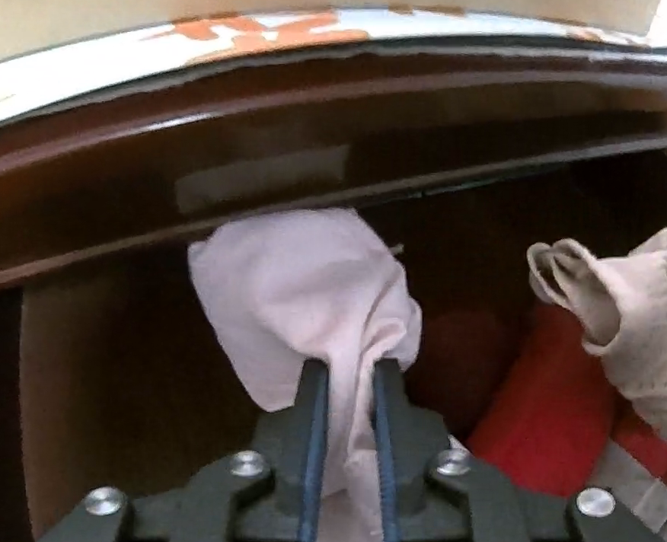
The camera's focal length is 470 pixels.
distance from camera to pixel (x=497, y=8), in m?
About 0.144 m from the camera.
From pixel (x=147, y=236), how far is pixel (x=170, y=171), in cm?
I get 3.1 cm.
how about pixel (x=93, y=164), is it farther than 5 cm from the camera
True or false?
true
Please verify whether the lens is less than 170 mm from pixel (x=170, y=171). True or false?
true
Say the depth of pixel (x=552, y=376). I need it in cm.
About 18.6 cm from the camera.
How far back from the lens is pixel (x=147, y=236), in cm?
13.8 cm.
